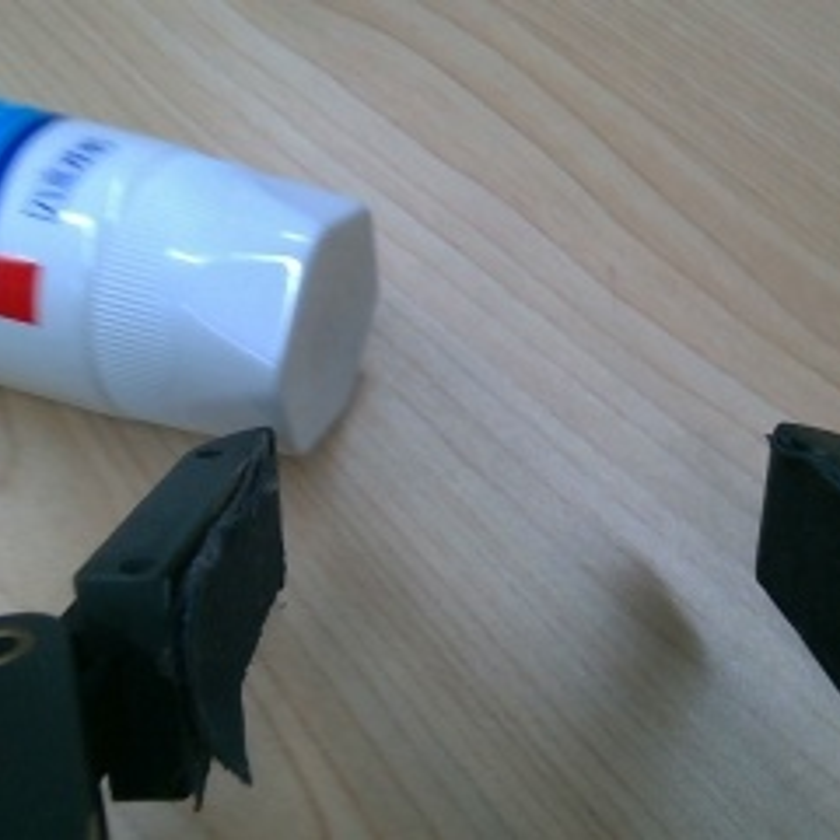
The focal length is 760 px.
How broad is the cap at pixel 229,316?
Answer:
3.9 cm.
